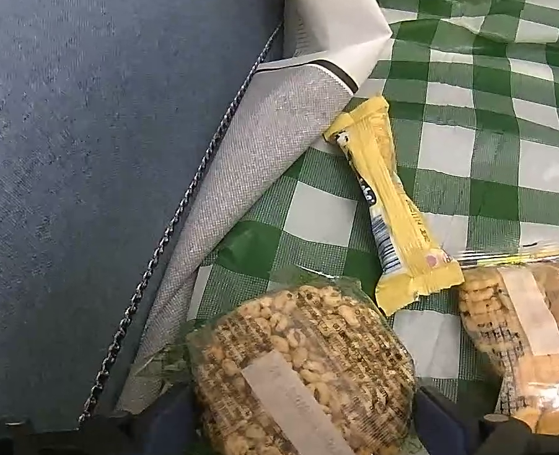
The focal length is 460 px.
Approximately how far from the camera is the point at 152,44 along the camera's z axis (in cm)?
18.9

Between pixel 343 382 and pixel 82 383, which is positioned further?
pixel 82 383

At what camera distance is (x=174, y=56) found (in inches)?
7.99

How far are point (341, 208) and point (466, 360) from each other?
10.2 cm

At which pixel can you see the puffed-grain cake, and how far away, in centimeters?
(300, 388), 13.7 centimeters

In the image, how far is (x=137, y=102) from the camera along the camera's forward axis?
0.182 metres

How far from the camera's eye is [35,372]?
134mm

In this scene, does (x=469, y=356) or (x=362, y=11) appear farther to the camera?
(x=362, y=11)

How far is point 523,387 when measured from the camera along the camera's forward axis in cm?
14.5

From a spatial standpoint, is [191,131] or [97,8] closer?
[97,8]

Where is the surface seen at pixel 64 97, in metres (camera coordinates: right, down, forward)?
(-0.077, -0.048, 0.149)

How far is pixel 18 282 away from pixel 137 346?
8.0 cm

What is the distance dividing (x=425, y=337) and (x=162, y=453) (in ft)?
0.434

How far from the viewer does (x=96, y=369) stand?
0.555 feet

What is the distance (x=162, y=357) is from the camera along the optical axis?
18.9 centimetres

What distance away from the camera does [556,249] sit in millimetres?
205

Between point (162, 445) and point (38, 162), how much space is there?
98 mm

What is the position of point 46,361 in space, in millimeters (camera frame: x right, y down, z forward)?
(-81, 44, 140)
